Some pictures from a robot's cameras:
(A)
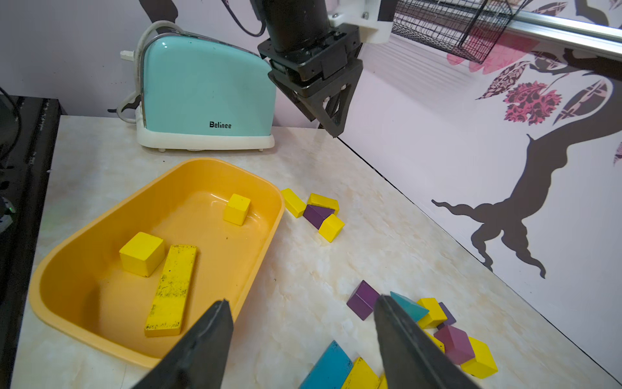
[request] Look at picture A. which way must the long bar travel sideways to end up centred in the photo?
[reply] right
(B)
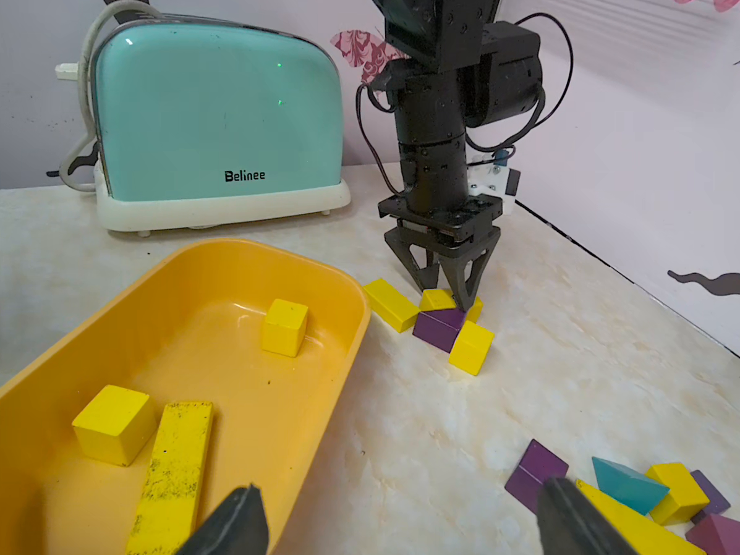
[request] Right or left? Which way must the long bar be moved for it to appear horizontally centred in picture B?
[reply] left
